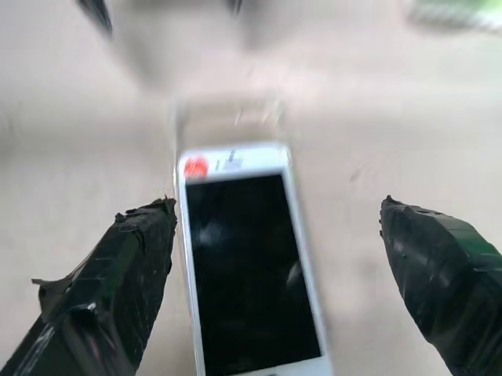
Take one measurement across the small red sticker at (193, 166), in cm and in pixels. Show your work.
Physical size ≈ 1.1 cm
Opposite edges: (185, 167), (208, 166)
Size in pixels = √((208 - 185)² + (167 - 166)²) = 23 px
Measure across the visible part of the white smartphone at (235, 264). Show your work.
Physical size ≈ 5.7 cm
Opposite edges: (187, 270), (308, 257)
Size in pixels = √((308 - 187)² + (270 - 257)²) = 122 px
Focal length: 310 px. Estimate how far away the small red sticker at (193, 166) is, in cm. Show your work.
Depth = focal length × physical size / size in pixels = 310 × 1.1 / 23 = 14.8 cm
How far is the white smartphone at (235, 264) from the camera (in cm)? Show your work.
Depth = focal length × physical size / size in pixels = 310 × 5.7 / 122 = 14.5 cm
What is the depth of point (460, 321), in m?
0.062
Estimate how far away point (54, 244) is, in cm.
13.6
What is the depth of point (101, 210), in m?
0.143
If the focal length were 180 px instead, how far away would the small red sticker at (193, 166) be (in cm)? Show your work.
Depth = focal length × physical size / size in pixels = 180 × 1.1 / 23 = 8.6 cm
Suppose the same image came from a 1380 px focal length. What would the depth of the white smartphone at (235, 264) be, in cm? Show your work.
Depth = focal length × physical size / size in pixels = 1380 × 5.7 / 122 = 64.5 cm
